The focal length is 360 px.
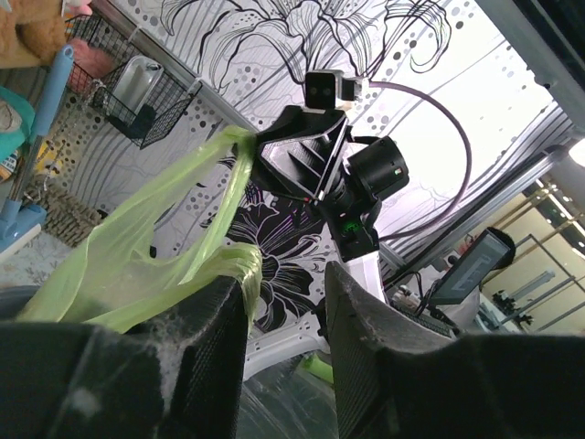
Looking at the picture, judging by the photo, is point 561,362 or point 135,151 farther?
point 135,151

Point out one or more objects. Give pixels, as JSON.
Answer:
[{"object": "handle", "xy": [220, 265]}]

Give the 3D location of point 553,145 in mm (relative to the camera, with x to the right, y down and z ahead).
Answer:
(591, -180, 794)

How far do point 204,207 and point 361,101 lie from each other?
1.555 feet

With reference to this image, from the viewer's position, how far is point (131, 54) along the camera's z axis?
2.534ft

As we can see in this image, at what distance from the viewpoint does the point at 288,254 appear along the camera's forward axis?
976 mm

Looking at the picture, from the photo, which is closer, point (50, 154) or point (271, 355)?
point (271, 355)

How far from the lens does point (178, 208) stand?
95.1 centimetres

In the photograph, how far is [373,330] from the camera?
0.075m

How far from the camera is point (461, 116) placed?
0.783 metres

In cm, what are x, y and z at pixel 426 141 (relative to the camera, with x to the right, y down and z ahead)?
(30.6, -19.2, 80.9)

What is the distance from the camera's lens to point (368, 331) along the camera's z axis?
0.075 metres

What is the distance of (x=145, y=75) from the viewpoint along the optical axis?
67.7cm

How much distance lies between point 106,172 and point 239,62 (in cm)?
45.6

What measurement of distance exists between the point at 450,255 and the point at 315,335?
0.442m

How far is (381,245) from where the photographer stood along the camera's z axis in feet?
3.051

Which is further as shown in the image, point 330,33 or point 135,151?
point 135,151

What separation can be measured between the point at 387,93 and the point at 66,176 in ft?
2.777
